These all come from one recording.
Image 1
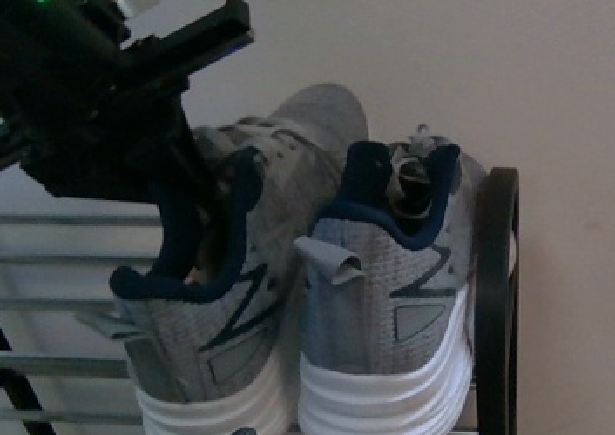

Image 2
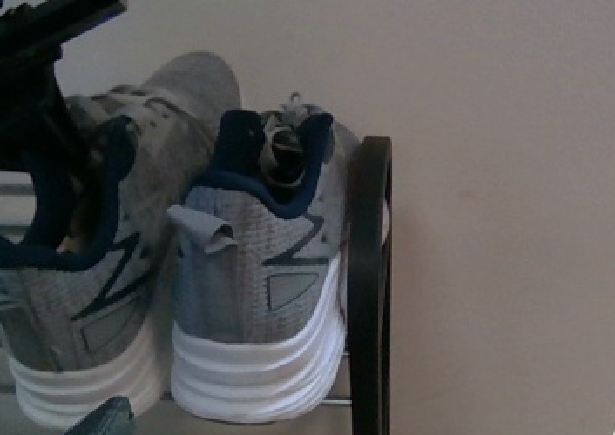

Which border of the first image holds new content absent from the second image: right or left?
left

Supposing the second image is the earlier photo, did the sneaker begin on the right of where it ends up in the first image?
no

